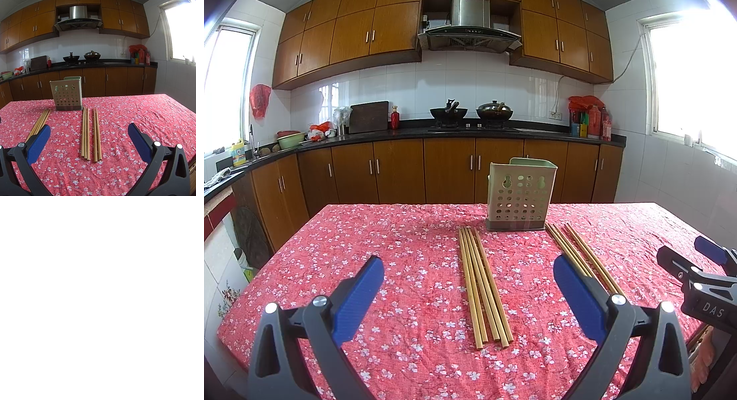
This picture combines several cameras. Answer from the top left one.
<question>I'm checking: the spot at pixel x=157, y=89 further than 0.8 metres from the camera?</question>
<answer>Yes.</answer>
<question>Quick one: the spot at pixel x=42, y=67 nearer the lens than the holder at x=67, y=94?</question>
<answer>No.</answer>
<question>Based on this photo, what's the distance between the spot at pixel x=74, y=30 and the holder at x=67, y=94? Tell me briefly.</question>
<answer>Approximately 1.92 metres.</answer>
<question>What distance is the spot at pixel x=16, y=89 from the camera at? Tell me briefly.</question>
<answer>1.27 metres from the camera.</answer>
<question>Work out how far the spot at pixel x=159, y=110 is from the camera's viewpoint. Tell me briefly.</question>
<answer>Depth: 0.39 metres.</answer>
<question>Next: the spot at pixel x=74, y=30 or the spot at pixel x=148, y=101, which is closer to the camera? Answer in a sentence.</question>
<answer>The spot at pixel x=148, y=101 is closer to the camera.</answer>
